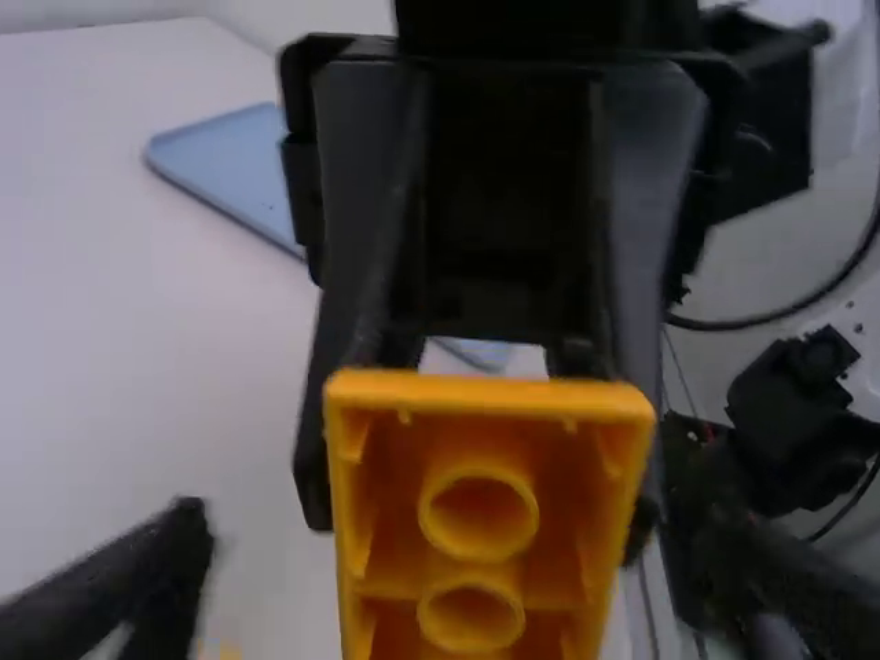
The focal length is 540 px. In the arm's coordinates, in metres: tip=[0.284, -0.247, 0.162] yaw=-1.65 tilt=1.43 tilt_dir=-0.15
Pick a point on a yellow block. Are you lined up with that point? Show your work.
Yellow block: pixel (483, 517)
Where the gripper would land if lowered vertically: (454, 530)
Gap right in the image ≈ -0.013 m (measured parallel to the ground, though from here the point appears right of the landing spot)
Gap up in the image ≈ -0.024 m (measured parallel to the ground, though from here the point appears above the landing spot)
Image right, in the arm's axes = (cos(yaw), sin(yaw)) = (cos(-1.65), sin(-1.65)) = (-0.079, -0.997)
Image up, in the arm's axes = (-sin(yaw), cos(yaw)) = (0.997, -0.079)
Move = gap right × image right + gap up × image up = -0.013 × (-0.079, -0.997) + (-0.024) × (0.997, -0.079) = (-0.023, 0.015) m
Goal = tip + move = (0.284, -0.247) + (-0.023, 0.015) = (0.261, -0.232) m
Length of the move = √((-0.023)² + 0.015²) = 0.027 m
Lined up (within 0.02 m)? 0.027 ≥ 0.02, so no
